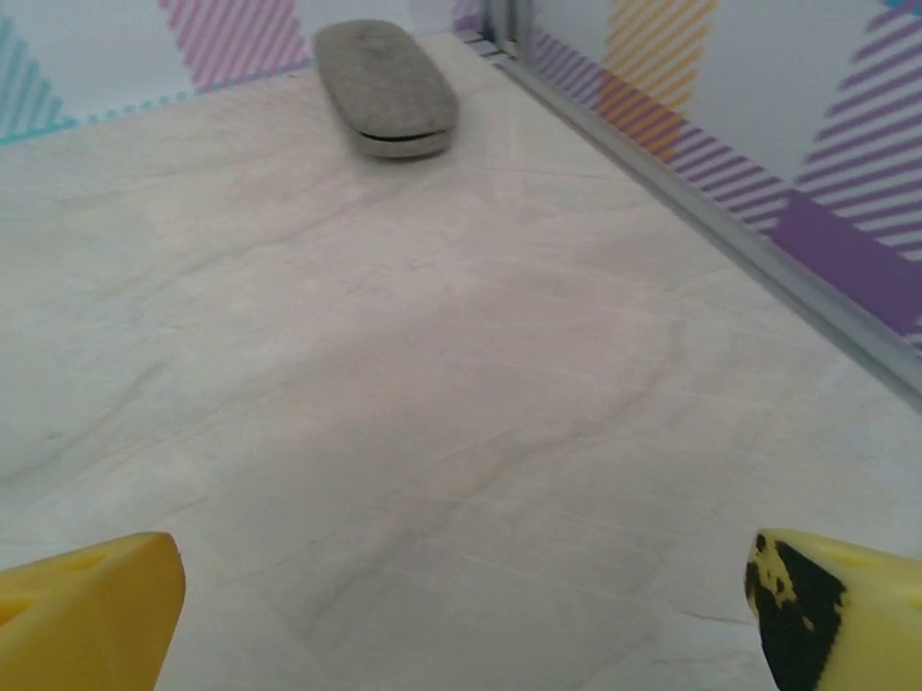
**Question:** Sideways move to line up with the metal wall rail near (719,231), please. Measure in centimeters.
**Answer:** 12.6 right

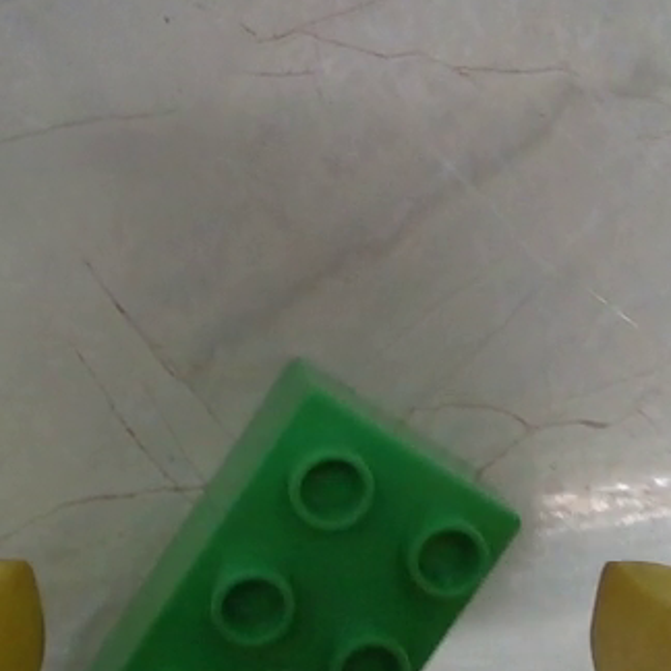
**Question:** Sideways move to line up with the green brick near (293,618), please. Measure in centimeters.
**Answer:** 0.3 left

